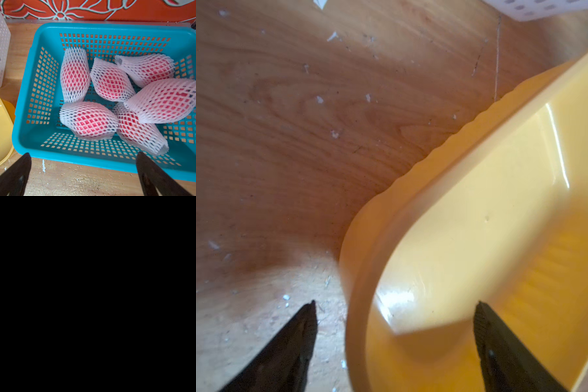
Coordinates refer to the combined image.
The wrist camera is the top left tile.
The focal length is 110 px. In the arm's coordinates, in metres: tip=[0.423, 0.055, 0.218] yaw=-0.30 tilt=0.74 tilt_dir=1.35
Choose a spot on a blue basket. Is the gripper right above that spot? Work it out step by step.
Blue basket: pixel (100, 28)
Where the gripper would land: (89, 141)
Offset right in the image ≈ 0.026 m
Offset up in the image ≈ 0.221 m
Image right, in the arm's axes = (cos(yaw), sin(yaw)) = (cos(-0.30), sin(-0.30)) = (0.955, -0.296)
Image up, in the arm's axes = (-sin(yaw), cos(yaw)) = (0.296, 0.955)
Move = offset right · image right + offset up · image up = 0.026 · (0.955, -0.296) + 0.221 · (0.296, 0.955) = (0.090, 0.203) m
Target = tip + move = (0.423, 0.055) + (0.090, 0.203) = (0.513, 0.258) m
Length of the move = √(0.090² + 0.203²) = 0.222 m
Lined up (within 0.02 m)? 0.222 ≥ 0.02, so no
